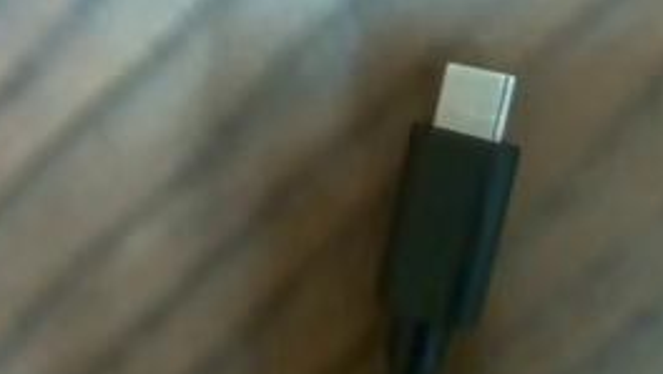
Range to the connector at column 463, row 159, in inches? roughly 3.3 inches
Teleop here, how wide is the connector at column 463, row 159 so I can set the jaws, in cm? roughly 1.1 centimetres
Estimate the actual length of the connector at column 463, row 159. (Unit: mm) roughly 27 millimetres
